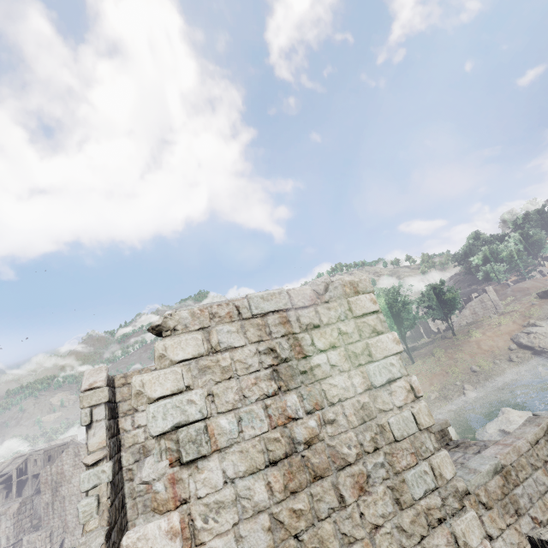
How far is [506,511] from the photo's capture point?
5.83 metres

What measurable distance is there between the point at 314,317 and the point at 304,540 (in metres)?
3.05

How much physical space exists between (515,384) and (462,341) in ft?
37.8

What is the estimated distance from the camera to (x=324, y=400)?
173 inches

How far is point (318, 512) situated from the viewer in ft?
12.3

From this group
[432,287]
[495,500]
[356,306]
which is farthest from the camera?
[432,287]

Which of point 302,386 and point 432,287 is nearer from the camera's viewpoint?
point 302,386

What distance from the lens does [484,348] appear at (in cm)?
3938

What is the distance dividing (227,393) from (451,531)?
406 cm

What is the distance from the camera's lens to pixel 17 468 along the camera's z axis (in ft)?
141

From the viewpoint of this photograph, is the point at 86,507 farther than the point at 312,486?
Yes

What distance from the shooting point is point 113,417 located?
24.0 ft

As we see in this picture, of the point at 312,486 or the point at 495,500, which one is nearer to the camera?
the point at 312,486

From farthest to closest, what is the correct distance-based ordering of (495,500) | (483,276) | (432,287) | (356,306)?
1. (483,276)
2. (432,287)
3. (495,500)
4. (356,306)

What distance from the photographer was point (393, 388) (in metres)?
4.90

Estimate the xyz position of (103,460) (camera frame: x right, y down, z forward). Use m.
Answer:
(-3.79, 4.13, 6.07)

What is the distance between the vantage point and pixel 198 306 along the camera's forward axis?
4.42m

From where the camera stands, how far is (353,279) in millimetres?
5637

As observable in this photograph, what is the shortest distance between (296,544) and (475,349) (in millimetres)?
46799

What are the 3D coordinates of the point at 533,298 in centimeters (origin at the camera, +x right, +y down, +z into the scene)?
(4159, 392, 4400)

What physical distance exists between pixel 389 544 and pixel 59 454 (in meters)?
61.4

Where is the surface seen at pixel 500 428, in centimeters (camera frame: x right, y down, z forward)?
(1821, 1243, 2203)

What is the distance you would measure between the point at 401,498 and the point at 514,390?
122 feet
